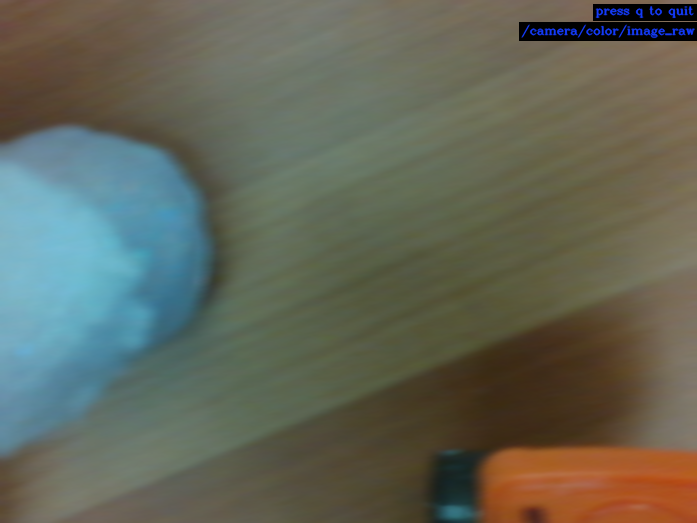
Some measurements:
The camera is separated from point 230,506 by 17.8 cm.
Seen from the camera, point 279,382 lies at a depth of 17.4 cm.
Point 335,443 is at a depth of 17.6 cm.
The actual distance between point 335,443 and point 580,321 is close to 4.9 cm.
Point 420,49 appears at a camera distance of 16.4 cm.
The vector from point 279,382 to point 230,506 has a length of 2.6 cm.
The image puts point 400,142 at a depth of 16.7 cm.
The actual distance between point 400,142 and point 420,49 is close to 1.6 cm.
